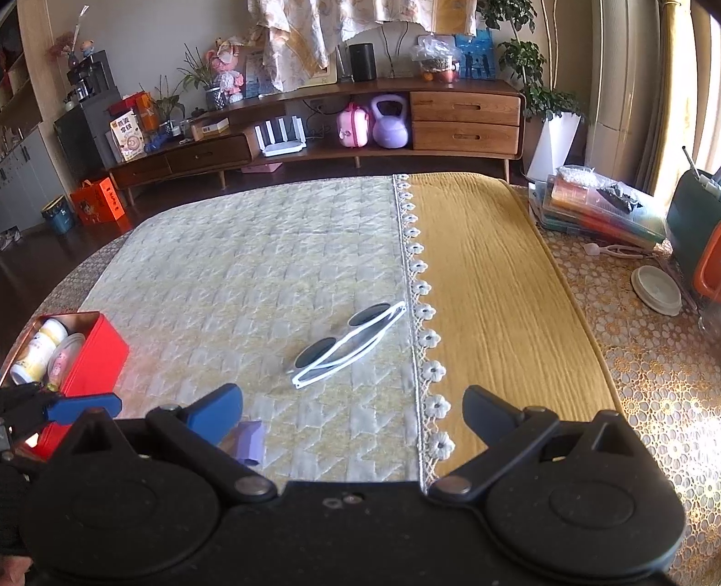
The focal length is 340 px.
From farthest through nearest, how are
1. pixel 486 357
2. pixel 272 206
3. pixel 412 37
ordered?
pixel 412 37
pixel 272 206
pixel 486 357

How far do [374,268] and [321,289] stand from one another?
2.60 inches

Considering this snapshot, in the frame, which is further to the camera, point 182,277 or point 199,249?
point 199,249

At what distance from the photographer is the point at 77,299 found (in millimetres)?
446

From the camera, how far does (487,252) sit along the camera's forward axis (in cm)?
39.1

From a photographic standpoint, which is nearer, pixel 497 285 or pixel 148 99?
pixel 497 285

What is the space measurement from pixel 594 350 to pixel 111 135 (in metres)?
2.544

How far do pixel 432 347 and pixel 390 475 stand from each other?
122 mm

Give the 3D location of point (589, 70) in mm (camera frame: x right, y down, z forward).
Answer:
(1103, -1088, 1094)

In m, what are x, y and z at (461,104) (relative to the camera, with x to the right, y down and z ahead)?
(0.444, -0.827, 1.287)

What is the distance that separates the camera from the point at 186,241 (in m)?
0.498

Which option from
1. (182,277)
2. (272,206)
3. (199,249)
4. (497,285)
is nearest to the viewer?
(497,285)

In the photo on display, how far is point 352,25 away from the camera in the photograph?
1.259 metres

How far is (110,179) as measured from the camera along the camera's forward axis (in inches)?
68.96

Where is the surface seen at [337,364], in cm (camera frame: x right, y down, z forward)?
(-2.0, 6.3, 29.6)

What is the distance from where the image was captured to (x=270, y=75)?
1499mm

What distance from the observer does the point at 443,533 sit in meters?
0.043

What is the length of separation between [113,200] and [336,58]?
1690 mm

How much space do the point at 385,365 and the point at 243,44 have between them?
191.4 cm

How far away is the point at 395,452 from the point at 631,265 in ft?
1.289

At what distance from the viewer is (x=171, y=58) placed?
1507 mm

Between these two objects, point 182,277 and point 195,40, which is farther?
point 195,40

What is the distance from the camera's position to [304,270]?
0.403 metres
